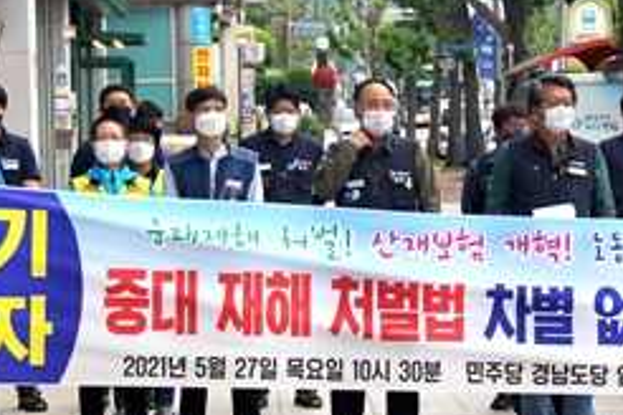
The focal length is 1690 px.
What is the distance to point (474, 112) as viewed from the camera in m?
46.1

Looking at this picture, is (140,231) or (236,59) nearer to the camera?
(140,231)

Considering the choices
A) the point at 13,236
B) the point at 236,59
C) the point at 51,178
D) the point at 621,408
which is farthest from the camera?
the point at 236,59

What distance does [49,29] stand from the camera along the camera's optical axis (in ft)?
82.9

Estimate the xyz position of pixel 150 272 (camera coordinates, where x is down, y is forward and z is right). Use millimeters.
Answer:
(325, 8627, -809)

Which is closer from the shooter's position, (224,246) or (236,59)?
(224,246)

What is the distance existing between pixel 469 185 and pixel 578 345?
1.81 meters

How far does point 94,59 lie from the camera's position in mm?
29175

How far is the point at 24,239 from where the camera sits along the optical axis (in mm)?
8593

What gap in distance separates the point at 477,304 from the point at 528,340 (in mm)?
318

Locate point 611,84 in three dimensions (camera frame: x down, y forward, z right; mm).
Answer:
(-2111, 28792, 5163)

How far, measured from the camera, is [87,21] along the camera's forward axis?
105 feet

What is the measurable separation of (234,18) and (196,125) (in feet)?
164

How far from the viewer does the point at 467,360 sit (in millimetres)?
8686

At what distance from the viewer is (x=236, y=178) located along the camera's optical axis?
29.7ft

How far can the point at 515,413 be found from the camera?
10.8 meters

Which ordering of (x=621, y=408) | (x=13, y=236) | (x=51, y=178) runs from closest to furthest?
(x=13, y=236) < (x=621, y=408) < (x=51, y=178)

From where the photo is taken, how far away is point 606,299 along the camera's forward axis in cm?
870

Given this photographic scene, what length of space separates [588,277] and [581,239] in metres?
0.20

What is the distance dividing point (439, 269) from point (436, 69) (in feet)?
159

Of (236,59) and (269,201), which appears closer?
(269,201)

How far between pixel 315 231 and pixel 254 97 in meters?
61.2

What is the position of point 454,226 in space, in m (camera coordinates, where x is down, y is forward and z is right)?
(0.10, 8.72, 0.74)
